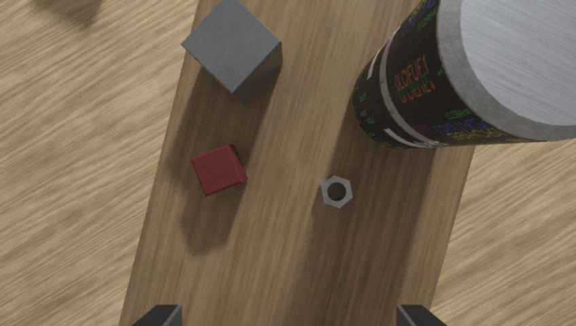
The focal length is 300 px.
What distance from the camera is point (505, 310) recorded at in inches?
8.10

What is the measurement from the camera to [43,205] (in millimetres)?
205

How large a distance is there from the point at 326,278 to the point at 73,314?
179 mm

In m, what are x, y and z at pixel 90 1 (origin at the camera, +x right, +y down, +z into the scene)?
(-0.135, -0.110, 0.201)

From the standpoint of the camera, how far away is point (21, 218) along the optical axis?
20.5 centimetres

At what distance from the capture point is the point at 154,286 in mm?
206

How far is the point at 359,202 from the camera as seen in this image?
204 millimetres

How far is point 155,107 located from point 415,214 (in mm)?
194

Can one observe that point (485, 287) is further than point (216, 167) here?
Yes

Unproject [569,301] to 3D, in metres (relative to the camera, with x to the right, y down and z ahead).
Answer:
(0.196, 0.096, 0.205)

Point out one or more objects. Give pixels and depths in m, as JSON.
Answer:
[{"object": "nut", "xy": [342, 197], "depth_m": 0.196}, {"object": "cube", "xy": [235, 49], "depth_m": 0.162}, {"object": "block", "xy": [219, 169], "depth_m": 0.179}, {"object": "can", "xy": [473, 76], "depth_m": 0.081}]

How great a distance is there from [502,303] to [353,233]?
115 mm

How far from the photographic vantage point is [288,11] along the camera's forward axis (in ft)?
0.657

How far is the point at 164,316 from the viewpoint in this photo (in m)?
0.096

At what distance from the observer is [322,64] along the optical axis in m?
0.201

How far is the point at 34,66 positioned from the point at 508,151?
0.330 metres

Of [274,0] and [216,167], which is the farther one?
[274,0]

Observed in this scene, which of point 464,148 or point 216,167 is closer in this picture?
point 216,167
